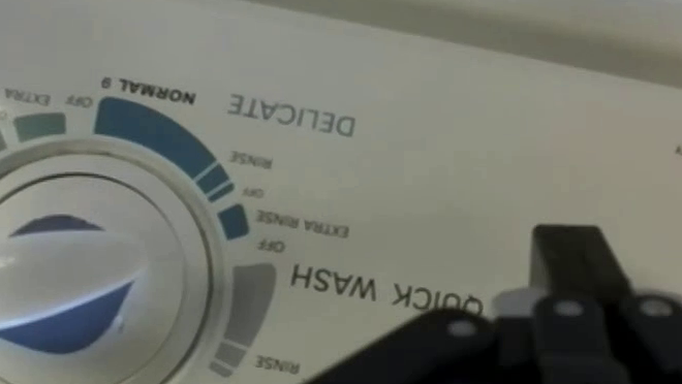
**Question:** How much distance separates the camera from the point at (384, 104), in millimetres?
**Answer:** ~195 mm

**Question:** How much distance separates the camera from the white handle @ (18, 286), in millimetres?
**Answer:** ~158 mm

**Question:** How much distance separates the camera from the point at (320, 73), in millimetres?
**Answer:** ~198 mm

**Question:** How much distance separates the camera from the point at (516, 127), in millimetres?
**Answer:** ~193 mm

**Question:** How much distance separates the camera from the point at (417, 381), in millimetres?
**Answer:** ~106 mm

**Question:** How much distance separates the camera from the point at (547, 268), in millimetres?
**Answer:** ~145 mm

